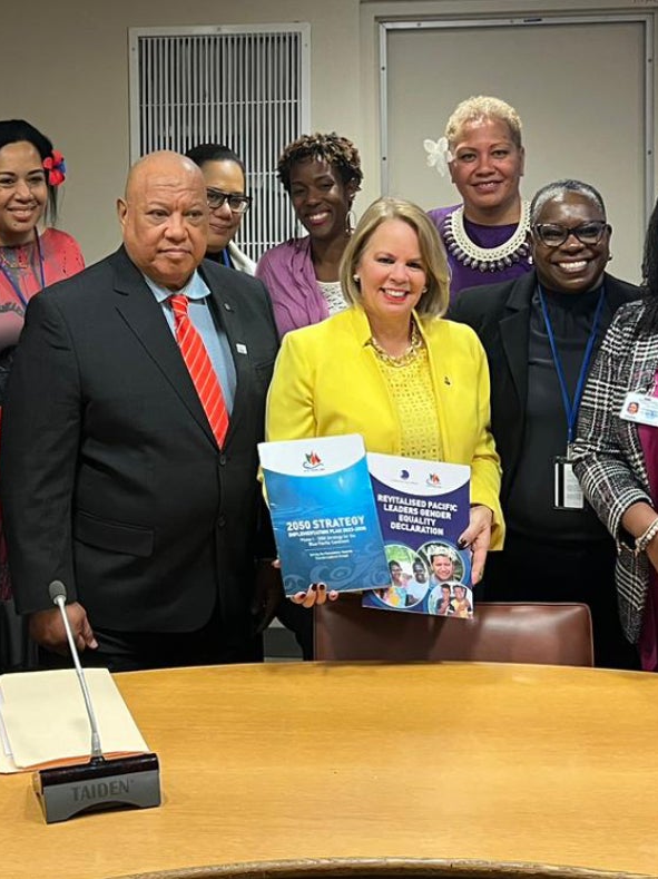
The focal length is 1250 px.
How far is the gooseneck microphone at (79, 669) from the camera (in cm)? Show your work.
Edge pixels: (56, 581), (98, 761)
Physical span parallel to the image plane ≈ 28.2 cm
Span in the image = √((98 - 56)² + (761 - 581)²) = 185 px
Distance from the camera = focal length · physical span / span in the image = 1250 · 28.2 / 185 = 190.5 cm
